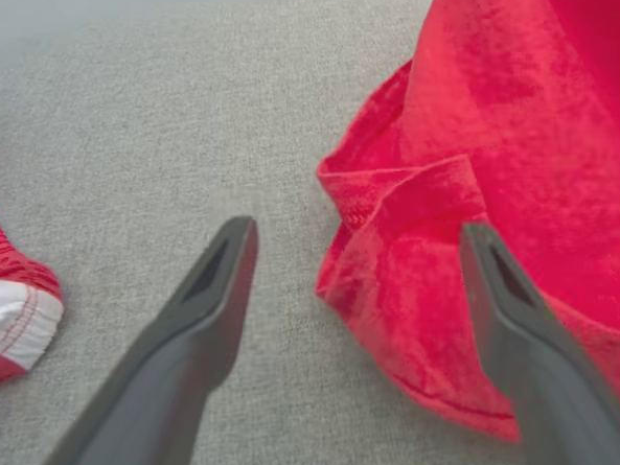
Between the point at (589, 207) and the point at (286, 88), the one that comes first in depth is the point at (589, 207).
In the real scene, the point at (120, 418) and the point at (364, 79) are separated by 21.7 cm, point to point.
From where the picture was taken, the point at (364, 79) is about 25.3 cm away.
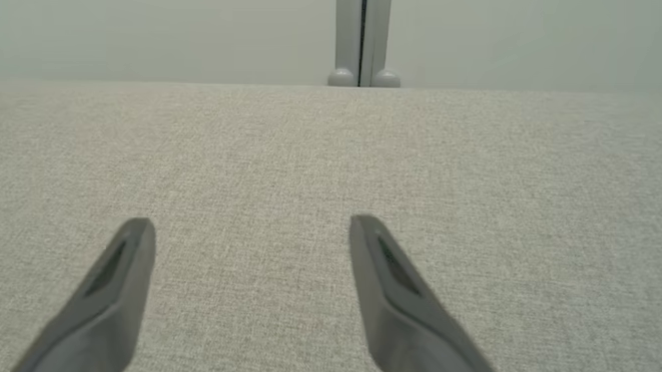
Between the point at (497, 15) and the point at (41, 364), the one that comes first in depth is the point at (41, 364).
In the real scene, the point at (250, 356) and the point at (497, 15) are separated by 64.6 cm, point to point.
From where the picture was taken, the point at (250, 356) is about 19.4 cm away.
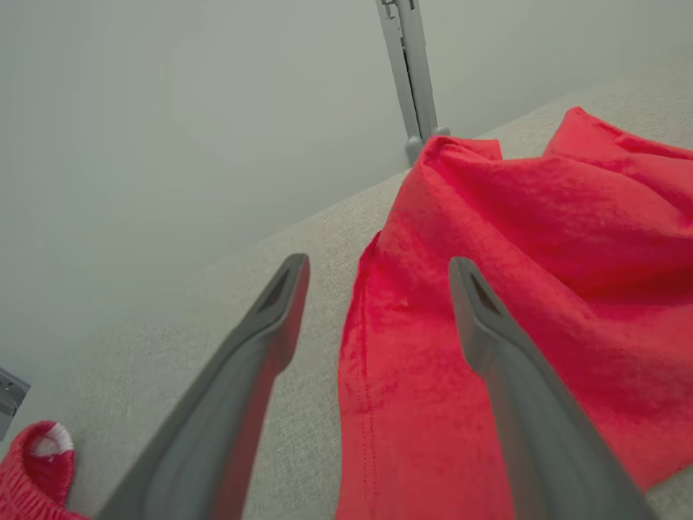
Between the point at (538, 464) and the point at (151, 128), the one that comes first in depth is the point at (538, 464).
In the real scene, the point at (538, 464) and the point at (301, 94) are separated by 66.5 cm, point to point.
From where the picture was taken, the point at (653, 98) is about 36.1 cm away.
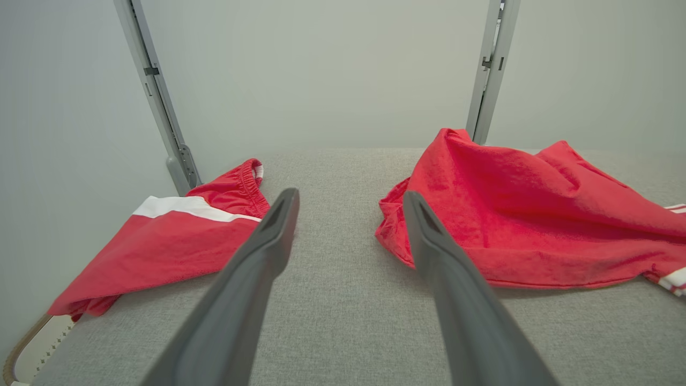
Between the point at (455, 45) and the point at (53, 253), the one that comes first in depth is the point at (53, 253).
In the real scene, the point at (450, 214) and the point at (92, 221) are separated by 70.7 cm, point to point.
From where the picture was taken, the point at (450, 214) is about 26.9 cm away.
